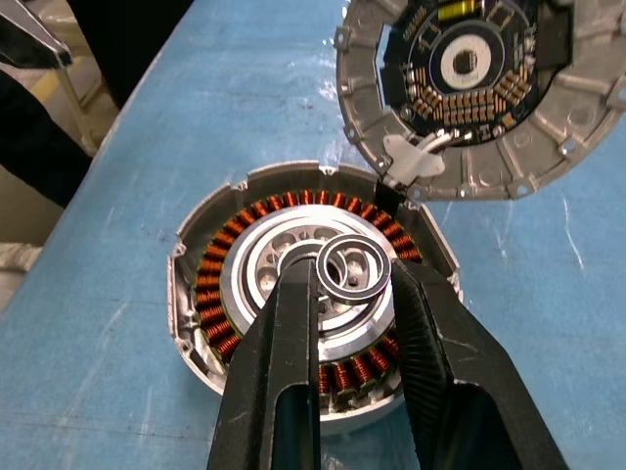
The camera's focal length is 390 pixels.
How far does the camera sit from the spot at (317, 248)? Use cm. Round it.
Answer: 14 centimetres.
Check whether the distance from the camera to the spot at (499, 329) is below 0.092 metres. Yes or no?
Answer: No.
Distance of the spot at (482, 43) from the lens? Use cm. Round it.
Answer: 12 centimetres.
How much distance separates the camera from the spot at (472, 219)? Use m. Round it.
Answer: 0.18 metres.
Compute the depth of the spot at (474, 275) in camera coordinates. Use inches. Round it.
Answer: 7 inches.
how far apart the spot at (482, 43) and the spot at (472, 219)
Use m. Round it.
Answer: 0.09 metres.
